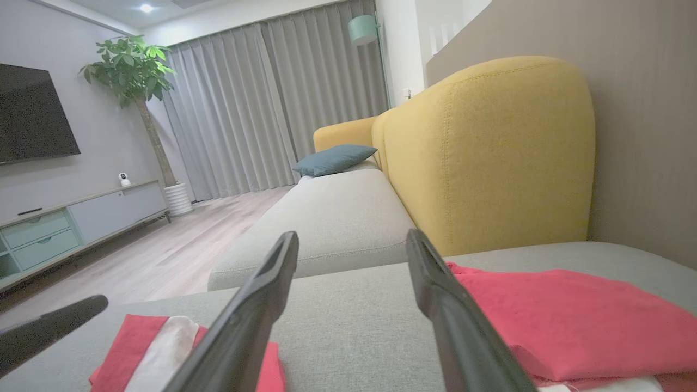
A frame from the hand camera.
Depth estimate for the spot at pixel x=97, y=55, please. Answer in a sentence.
That's 262.2 cm.
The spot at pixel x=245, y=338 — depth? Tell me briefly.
Estimated at 6.8 cm.
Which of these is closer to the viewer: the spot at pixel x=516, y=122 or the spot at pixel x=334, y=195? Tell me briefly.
the spot at pixel x=516, y=122
